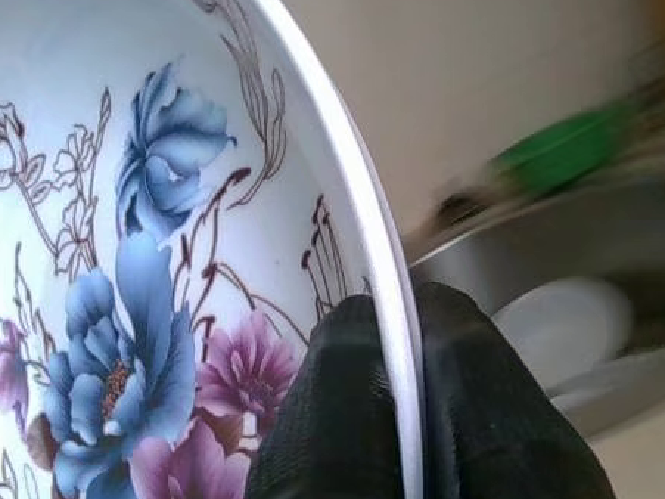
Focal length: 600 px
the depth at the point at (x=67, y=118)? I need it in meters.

0.154 m

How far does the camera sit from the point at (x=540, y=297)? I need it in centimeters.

61.8 cm

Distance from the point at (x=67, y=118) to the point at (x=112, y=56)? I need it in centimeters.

2.6 cm

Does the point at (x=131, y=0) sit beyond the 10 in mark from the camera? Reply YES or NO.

NO

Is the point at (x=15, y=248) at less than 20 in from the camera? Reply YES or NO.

YES

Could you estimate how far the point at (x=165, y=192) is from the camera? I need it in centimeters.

13.3 cm

